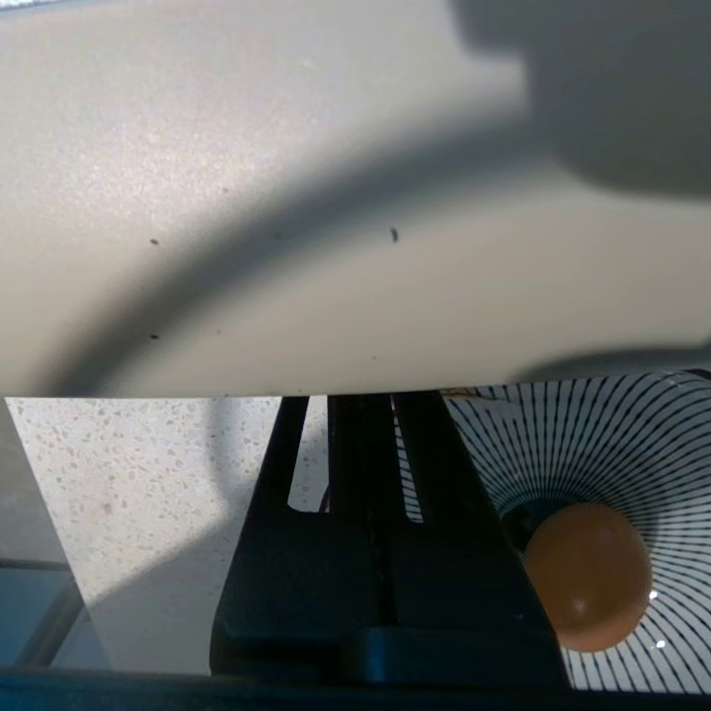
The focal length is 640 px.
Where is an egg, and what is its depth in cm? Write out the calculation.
Pixel: (586, 578)
Edge pixels: (563, 509), (623, 639)
Size in the image = √((623 − 563)² + (639 − 509)²) = 143 px
Physical size ≈ 4.4 cm
Distance = focal length × physical size / size in the image = 640 × 4.4 / 143 = 19.7 cm
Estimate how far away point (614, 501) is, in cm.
22.1
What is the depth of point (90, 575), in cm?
33.4
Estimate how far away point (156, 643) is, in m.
0.351
